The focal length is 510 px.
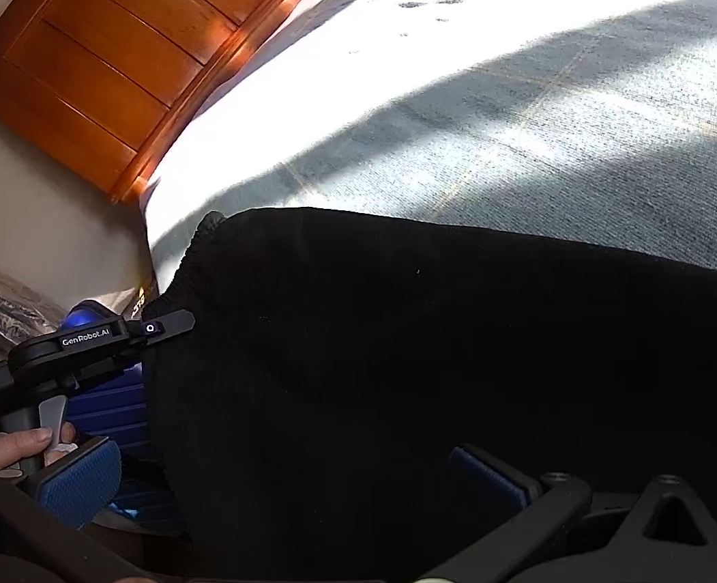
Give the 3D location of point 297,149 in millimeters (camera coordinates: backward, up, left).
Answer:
(-502, 144, 60)

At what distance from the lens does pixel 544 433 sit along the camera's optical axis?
0.173m

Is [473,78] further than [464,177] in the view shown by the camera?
Yes

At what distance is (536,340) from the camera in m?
0.191

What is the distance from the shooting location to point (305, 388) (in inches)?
11.04

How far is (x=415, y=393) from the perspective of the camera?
227 mm

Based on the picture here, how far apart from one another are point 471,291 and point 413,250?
0.049 metres

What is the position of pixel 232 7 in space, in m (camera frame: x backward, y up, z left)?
(-1.005, 0.650, 0.263)

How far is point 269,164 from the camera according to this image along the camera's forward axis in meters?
0.531

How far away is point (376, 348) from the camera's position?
0.255m

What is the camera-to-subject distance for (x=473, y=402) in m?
0.203

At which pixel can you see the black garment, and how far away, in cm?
(440,349), 22.7 cm

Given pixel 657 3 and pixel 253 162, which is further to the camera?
pixel 253 162

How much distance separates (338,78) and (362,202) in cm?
25.4

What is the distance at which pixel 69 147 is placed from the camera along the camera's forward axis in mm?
993

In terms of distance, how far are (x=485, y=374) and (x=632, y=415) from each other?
0.222 feet

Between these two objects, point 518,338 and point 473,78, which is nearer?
point 518,338

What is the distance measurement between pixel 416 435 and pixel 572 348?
0.079 meters
